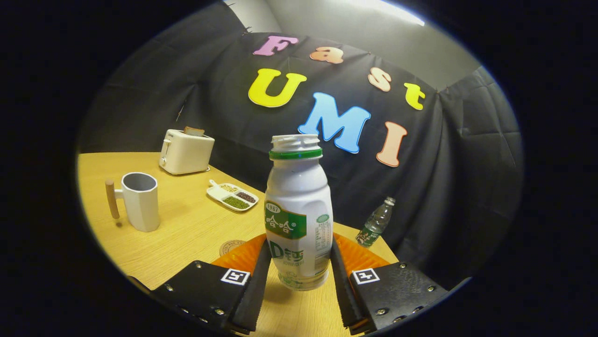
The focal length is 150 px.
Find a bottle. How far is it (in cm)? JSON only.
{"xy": [297, 205], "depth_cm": 9.9}
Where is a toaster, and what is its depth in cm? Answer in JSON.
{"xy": [185, 153], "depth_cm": 56.5}
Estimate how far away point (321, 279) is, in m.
0.128
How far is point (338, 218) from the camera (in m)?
0.857
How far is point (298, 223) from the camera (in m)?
0.100
